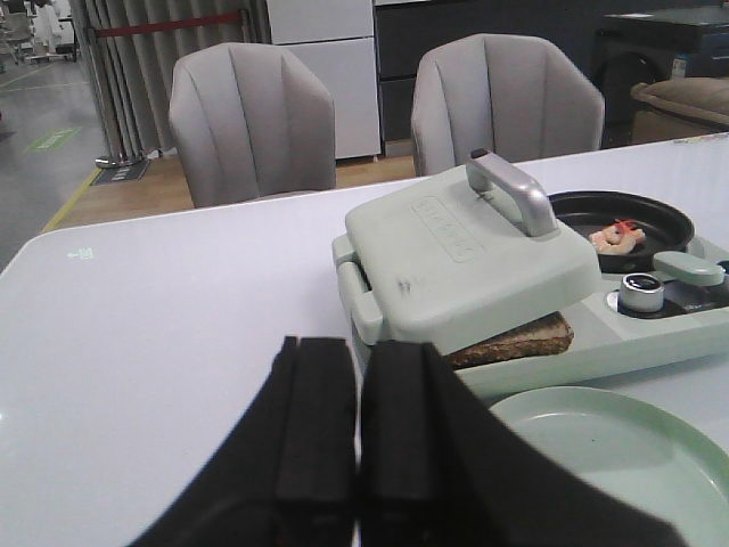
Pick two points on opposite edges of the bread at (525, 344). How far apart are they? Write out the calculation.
Physical size ≈ 8.1 cm
Edge pixels: (470, 366), (570, 327)
Apparent size = sqrt((570 - 470)^2 + (366 - 327)^2) = 107 px
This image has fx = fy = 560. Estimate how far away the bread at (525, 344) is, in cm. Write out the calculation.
Distance = focal length * physical size / apparent size = 560 * 8.1 / 107 = 42.4 cm
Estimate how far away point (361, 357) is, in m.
0.490
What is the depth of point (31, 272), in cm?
75.8
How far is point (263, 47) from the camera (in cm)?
174.9
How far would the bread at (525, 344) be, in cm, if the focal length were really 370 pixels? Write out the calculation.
Distance = focal length * physical size / apparent size = 370 * 8.1 / 107 = 28.0 cm
